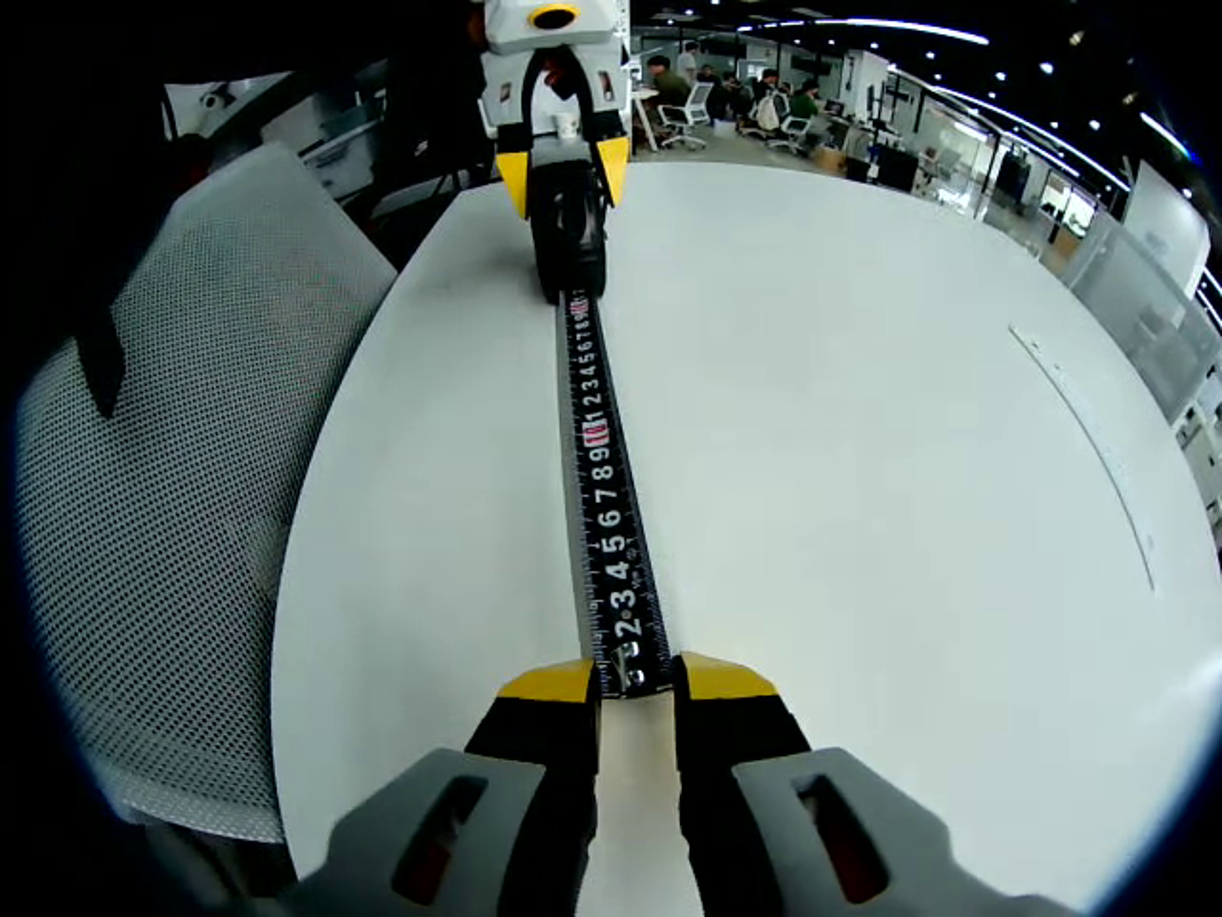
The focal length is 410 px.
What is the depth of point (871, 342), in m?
0.218
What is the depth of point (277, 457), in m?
0.188
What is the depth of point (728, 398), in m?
0.192
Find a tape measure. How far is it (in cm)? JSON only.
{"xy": [617, 593], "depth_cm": 12.6}
